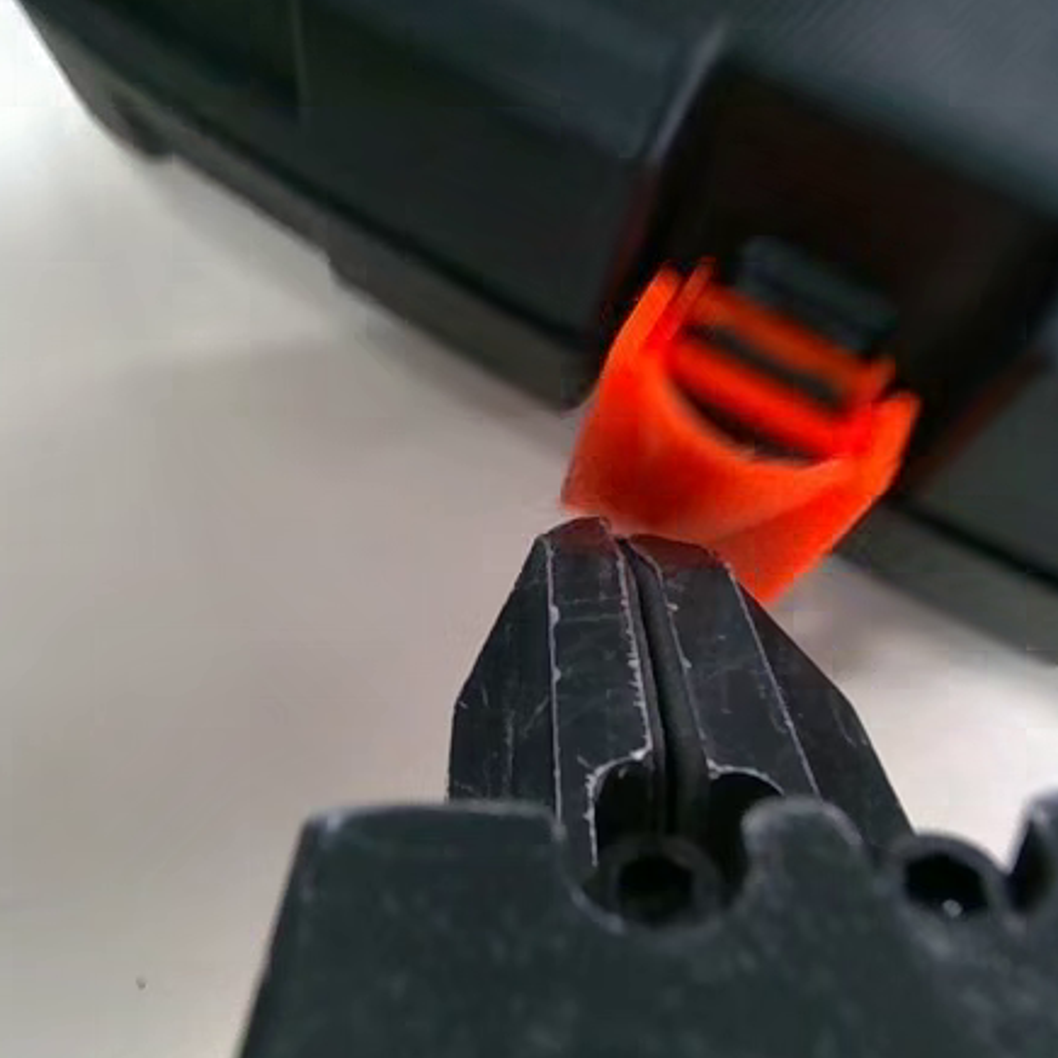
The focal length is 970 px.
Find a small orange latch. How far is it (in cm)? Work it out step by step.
Position in the image: (743, 452)
Edges: (600, 370), (871, 506)
Size in pixels = sqrt((871 - 600)**2 + (506 - 370)**2) = 303 px
True size ~ 3.0 cm
Depth = focal length * true size / size in pixels = 970 * 3.0 / 303 = 9.6 cm
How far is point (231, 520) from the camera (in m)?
0.128
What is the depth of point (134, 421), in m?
0.132
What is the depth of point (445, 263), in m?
0.118
